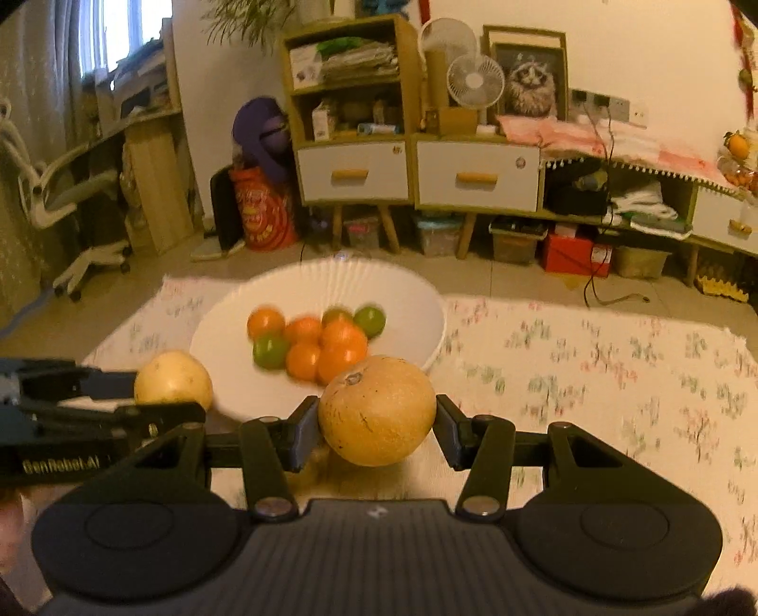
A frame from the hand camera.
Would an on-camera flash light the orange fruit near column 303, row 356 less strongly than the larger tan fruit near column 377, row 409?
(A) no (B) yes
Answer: (B) yes
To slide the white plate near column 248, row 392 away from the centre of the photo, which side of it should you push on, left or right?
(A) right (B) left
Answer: (A) right
